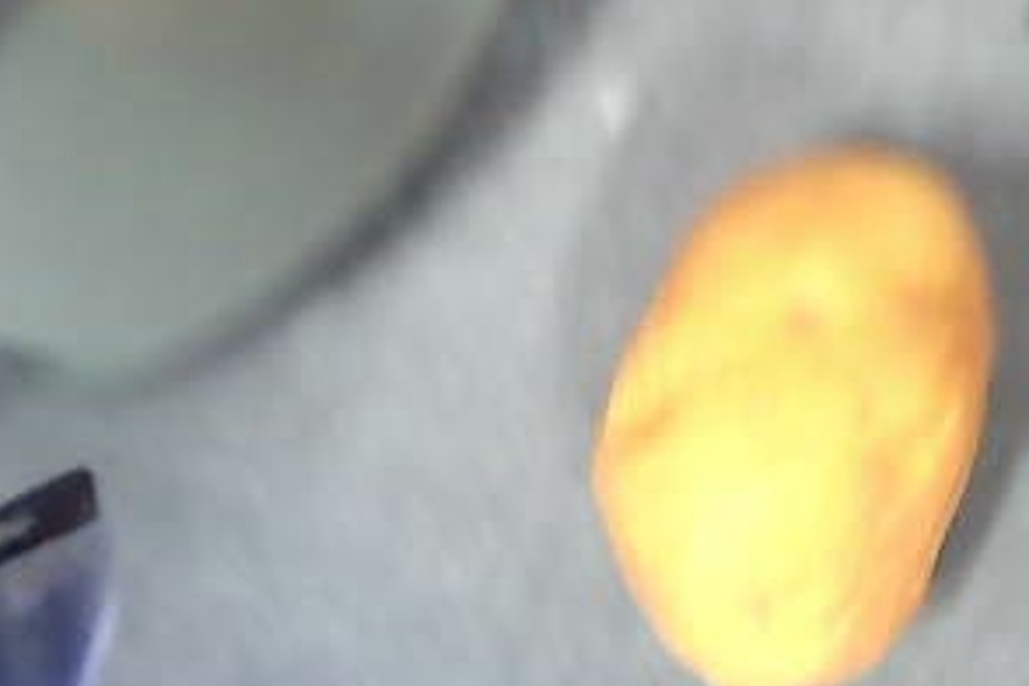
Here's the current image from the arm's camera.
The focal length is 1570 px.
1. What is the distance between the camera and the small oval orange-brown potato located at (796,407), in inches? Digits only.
9.7
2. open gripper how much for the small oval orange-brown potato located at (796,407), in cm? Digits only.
6.1
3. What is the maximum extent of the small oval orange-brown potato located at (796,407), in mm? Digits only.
96
